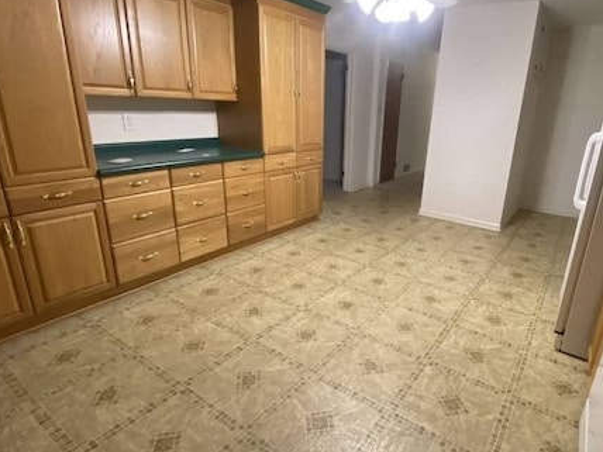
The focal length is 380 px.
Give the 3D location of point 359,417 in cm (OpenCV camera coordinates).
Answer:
(26, 82, 157)

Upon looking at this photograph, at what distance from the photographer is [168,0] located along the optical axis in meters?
2.73

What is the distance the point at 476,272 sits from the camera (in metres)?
2.83

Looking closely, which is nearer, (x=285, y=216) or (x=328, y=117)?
(x=285, y=216)

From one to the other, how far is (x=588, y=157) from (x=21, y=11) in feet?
9.66

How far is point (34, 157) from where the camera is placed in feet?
7.10

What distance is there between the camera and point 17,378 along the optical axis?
1952 mm

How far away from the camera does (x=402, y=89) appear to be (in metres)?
5.86

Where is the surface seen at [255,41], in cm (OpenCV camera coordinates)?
(-33, -145, 304)

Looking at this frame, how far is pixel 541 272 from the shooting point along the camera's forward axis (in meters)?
2.80

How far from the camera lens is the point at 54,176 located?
223cm

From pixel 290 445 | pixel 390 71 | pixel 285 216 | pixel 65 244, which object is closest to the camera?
pixel 290 445

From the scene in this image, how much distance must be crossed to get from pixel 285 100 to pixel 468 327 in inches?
93.7

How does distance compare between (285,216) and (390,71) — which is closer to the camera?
(285,216)

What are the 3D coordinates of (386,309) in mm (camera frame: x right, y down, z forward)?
(566, 537, 2365)

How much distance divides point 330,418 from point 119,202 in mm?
1821

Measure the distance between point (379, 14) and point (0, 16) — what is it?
1.92 metres

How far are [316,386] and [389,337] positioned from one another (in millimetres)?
550

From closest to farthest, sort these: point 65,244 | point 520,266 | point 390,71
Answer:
point 65,244 < point 520,266 < point 390,71

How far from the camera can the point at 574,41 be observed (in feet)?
12.6

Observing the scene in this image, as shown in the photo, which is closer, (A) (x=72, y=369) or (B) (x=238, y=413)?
(B) (x=238, y=413)

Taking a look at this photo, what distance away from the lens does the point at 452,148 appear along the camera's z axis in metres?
3.92

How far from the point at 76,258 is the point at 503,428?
2409mm
